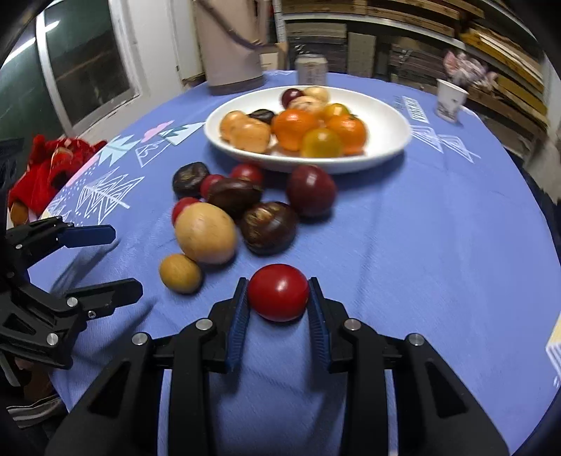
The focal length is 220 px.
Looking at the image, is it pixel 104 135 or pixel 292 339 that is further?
pixel 104 135

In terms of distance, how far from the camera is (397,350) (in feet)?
0.212

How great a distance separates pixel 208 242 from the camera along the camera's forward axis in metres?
0.118

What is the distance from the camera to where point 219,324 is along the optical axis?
0.270 feet

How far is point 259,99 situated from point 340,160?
0.234 meters

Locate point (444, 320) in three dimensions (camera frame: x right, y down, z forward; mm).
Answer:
(111, 59, 101)

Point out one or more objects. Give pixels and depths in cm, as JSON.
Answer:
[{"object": "red cherry tomato", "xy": [278, 292], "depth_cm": 10.3}, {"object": "white bowl", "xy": [386, 140], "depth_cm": 22.1}, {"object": "large tan fruit", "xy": [205, 233], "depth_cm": 11.8}, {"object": "dark chestnut-like fruit", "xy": [269, 227], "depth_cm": 14.0}, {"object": "blue tablecloth", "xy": [438, 246], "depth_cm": 13.7}, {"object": "small tan fruit", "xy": [181, 274], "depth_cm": 12.2}]

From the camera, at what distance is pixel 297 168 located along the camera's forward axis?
0.159 metres

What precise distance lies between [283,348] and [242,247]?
79mm

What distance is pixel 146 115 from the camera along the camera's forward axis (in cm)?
43.9

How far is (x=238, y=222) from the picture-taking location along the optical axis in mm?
161

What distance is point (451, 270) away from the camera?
0.401 feet

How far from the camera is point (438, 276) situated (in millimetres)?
122

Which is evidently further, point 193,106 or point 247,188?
point 193,106

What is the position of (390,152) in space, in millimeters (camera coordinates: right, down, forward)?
(100, -69, 161)

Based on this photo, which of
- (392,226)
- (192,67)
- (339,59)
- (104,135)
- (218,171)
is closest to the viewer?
(392,226)

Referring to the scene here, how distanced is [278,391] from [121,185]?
304 millimetres

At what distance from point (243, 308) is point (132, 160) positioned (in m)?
0.330
